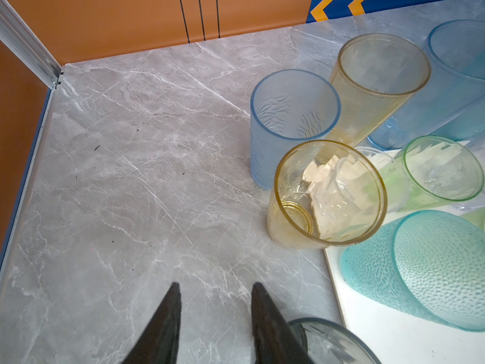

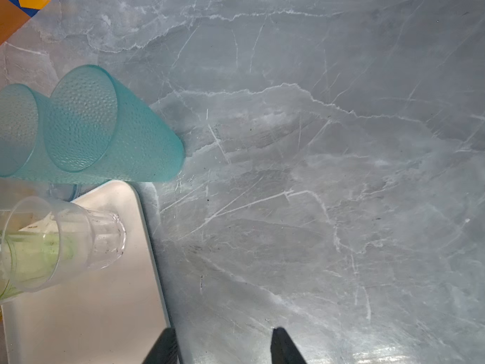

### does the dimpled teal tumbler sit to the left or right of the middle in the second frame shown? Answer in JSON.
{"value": "left"}

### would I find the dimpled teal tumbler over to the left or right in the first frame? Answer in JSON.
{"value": "right"}

